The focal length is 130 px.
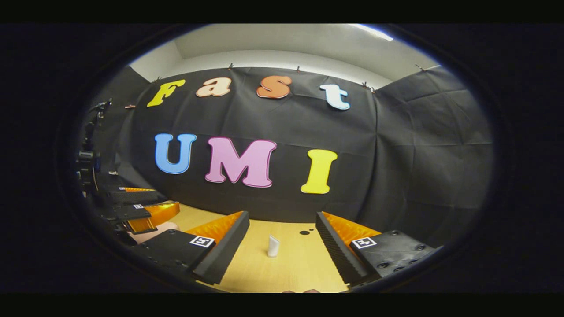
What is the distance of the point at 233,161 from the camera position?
669 mm

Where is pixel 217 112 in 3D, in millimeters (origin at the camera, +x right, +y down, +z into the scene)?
(-374, -370, 628)

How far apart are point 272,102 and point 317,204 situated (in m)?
0.696

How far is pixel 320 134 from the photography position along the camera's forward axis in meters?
0.672

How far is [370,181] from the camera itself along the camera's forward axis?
2.349ft

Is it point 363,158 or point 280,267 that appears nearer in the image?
point 280,267

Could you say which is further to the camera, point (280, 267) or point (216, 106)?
point (216, 106)

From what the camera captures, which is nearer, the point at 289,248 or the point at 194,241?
the point at 194,241

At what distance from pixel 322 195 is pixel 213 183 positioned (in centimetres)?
62.8

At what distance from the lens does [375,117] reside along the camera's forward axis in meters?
0.653

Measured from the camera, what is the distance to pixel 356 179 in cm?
71.7

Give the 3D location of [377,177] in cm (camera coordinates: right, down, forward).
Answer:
(58.0, 5.6, 64.8)

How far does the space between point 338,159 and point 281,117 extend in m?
0.404

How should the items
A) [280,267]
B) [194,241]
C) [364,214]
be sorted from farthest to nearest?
[364,214], [280,267], [194,241]

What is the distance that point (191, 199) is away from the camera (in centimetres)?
69.5

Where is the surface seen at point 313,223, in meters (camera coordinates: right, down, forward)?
(0.198, 0.384, 0.759)

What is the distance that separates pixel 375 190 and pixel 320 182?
368 mm

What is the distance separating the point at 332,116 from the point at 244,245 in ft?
2.927

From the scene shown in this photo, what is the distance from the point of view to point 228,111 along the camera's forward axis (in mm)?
630

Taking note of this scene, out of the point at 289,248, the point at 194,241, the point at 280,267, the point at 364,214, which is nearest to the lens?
the point at 194,241

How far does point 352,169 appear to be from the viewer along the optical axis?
0.707 m

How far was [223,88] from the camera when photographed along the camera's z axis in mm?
610

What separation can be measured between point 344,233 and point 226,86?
0.924 metres
